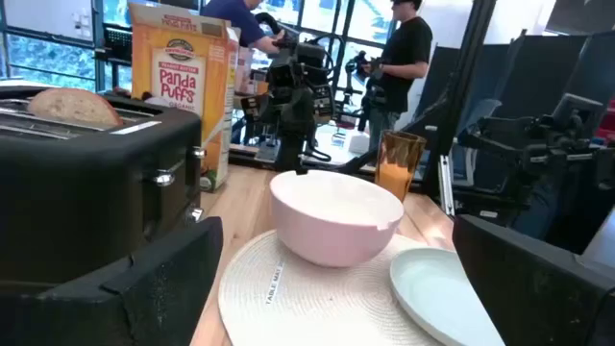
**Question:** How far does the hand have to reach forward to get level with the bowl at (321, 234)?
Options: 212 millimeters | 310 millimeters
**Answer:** 212 millimeters

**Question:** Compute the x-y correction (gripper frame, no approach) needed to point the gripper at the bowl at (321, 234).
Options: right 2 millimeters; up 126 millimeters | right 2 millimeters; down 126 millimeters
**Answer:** right 2 millimeters; down 126 millimeters

